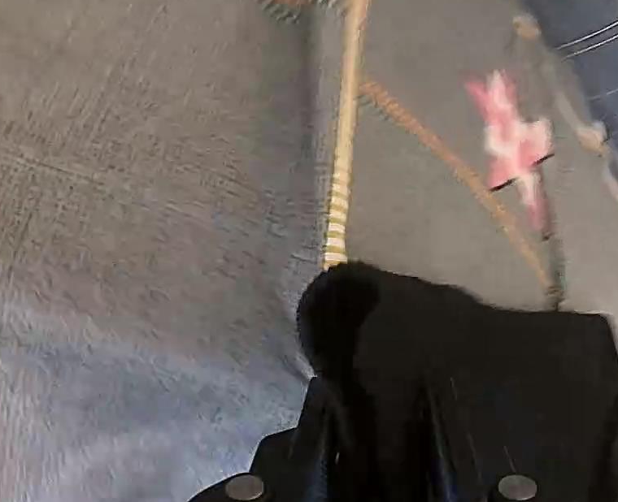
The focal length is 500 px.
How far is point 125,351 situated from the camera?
0.462 feet

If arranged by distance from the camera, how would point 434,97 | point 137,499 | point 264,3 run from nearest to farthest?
point 137,499 → point 264,3 → point 434,97

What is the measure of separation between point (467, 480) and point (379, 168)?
0.158 meters

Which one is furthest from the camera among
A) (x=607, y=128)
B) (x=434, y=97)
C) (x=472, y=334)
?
(x=607, y=128)

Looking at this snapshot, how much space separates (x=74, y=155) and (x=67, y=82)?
0.024 metres

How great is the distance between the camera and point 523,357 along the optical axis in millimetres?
245

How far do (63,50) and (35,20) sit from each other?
0.015 metres

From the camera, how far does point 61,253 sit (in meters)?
0.133

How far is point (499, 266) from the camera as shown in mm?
263

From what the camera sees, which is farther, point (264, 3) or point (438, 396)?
point (264, 3)

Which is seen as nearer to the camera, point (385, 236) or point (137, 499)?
point (137, 499)

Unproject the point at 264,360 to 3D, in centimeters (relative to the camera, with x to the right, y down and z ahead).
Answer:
(-1.6, 3.7, 16.9)

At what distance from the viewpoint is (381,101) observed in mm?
222

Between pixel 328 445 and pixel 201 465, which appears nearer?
pixel 328 445

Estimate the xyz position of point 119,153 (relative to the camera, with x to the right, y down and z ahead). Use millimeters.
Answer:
(-60, -30, 147)

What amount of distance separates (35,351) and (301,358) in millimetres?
93

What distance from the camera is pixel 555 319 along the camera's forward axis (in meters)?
0.271

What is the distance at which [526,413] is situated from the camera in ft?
0.804

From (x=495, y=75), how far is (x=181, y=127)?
0.225 metres

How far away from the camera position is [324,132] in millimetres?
197

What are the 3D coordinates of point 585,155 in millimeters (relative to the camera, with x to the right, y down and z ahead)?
(244, -88, 391)

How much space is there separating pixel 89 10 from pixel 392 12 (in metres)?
0.157

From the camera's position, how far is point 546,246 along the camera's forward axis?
304 mm
